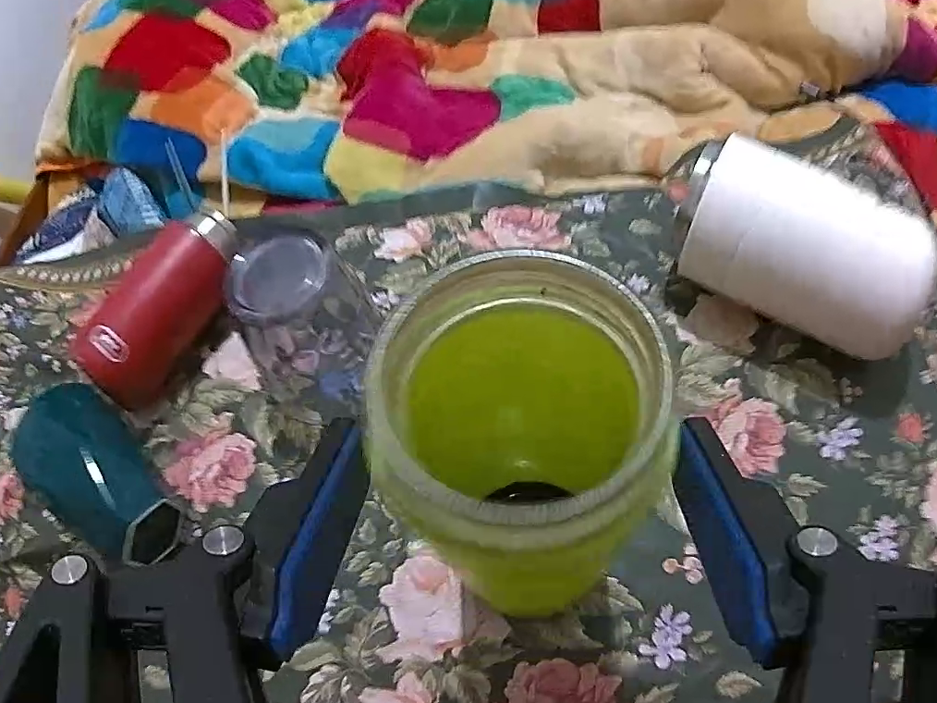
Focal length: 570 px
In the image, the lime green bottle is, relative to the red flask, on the right.
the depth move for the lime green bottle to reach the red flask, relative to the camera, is farther
